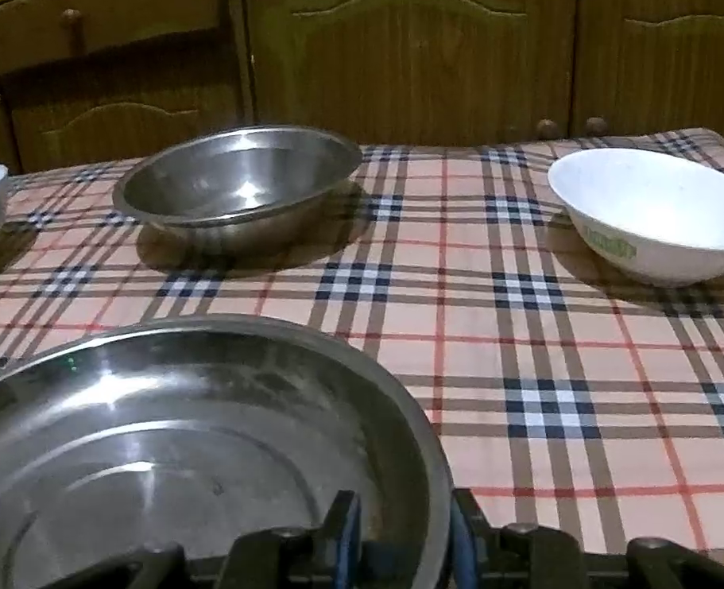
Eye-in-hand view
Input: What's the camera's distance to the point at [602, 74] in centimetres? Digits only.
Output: 59.8
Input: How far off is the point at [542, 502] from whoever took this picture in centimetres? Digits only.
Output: 20.3
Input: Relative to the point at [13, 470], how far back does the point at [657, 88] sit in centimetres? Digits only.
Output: 39.9
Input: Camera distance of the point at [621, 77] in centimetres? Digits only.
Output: 59.4
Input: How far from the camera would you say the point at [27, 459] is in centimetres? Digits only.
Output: 19.7
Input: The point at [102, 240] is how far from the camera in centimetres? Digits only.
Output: 41.8
